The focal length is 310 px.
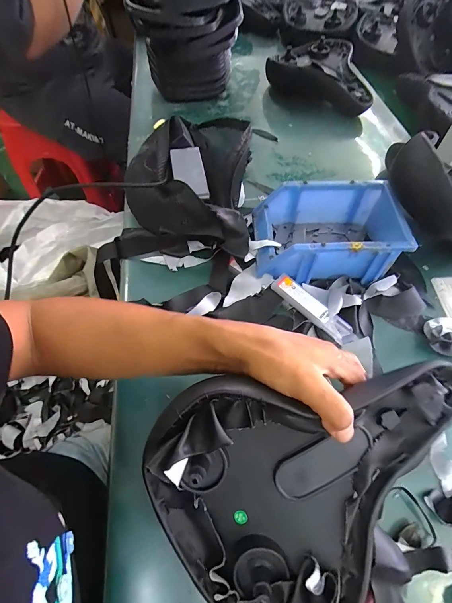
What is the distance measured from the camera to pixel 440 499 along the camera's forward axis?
0.291 meters

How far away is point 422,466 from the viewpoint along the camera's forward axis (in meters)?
0.304

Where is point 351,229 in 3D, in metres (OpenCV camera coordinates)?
(0.188, -0.108, 0.466)

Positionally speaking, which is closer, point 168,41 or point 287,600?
point 287,600

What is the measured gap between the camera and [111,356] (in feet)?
0.926

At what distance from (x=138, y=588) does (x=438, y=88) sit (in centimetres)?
94.0

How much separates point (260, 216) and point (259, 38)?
0.862m

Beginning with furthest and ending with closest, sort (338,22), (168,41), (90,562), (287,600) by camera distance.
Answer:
1. (338,22)
2. (168,41)
3. (90,562)
4. (287,600)

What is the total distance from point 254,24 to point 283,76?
0.432 metres

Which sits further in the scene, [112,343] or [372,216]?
[372,216]

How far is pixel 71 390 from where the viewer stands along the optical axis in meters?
0.666

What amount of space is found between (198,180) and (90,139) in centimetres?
91.1

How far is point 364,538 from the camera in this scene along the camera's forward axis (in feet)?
0.699

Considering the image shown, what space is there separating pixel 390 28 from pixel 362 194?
72.7 cm

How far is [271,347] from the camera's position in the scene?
226mm

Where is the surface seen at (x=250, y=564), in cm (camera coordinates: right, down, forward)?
(1.8, 19.1, 22.6)

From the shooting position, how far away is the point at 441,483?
0.973 feet

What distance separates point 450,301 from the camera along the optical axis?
405mm

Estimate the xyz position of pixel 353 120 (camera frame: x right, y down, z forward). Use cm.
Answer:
(27.0, -38.4, 65.8)

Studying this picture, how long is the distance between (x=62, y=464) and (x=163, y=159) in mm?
471

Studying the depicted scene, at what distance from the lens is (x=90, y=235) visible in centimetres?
102.4

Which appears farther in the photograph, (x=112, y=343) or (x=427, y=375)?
(x=112, y=343)

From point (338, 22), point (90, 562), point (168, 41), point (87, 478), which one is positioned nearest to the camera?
point (90, 562)
